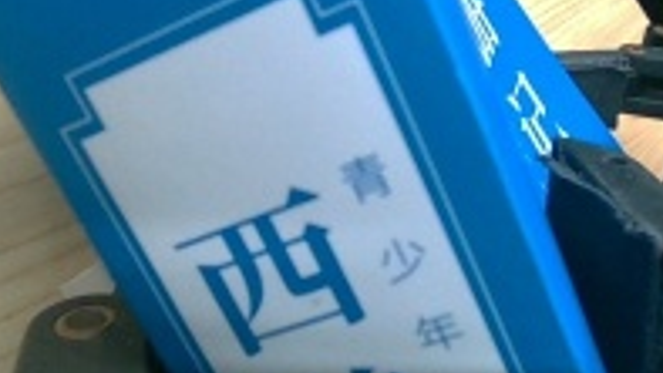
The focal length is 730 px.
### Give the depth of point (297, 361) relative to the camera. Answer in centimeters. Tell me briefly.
In camera coordinates, point (297, 361) has a depth of 6.6 centimeters.

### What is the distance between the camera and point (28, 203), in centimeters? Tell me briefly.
The camera is separated from point (28, 203) by 13.5 centimeters.

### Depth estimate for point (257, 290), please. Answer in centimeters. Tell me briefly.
Point (257, 290) has a depth from the camera of 6.3 centimeters.

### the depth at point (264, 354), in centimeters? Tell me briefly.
Seen from the camera, point (264, 354) lies at a depth of 6.6 centimeters.

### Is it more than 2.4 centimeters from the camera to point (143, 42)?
yes

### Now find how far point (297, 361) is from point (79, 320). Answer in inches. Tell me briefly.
Measured point to point, point (79, 320) and point (297, 361) are 1.0 inches apart.

